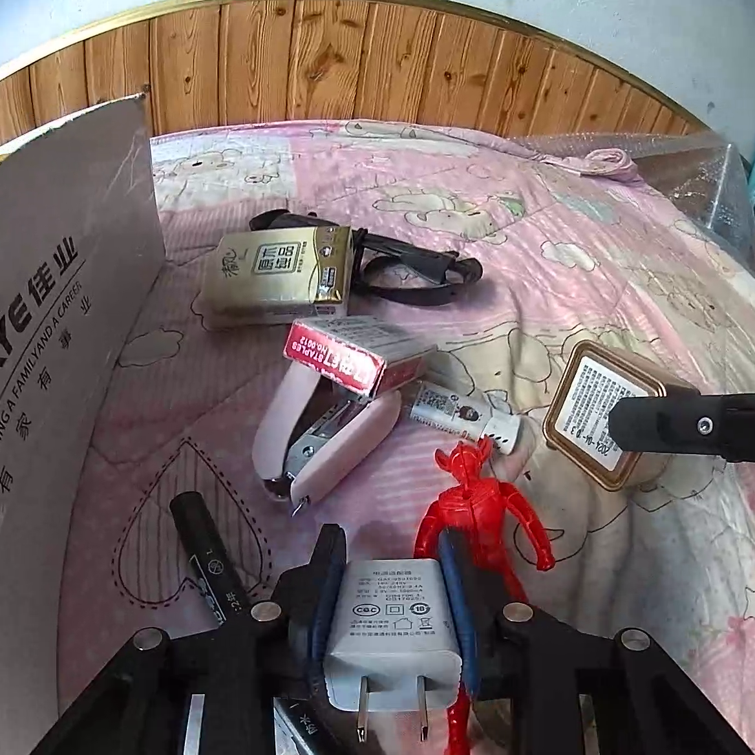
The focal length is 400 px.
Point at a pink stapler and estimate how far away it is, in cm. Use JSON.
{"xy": [317, 428], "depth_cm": 13.9}
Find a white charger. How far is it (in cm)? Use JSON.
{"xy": [392, 650], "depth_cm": 7.4}
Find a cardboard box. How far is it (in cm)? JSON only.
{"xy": [367, 355], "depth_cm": 12.5}
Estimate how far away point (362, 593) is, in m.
0.094
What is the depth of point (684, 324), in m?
0.272
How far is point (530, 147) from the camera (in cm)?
48.6
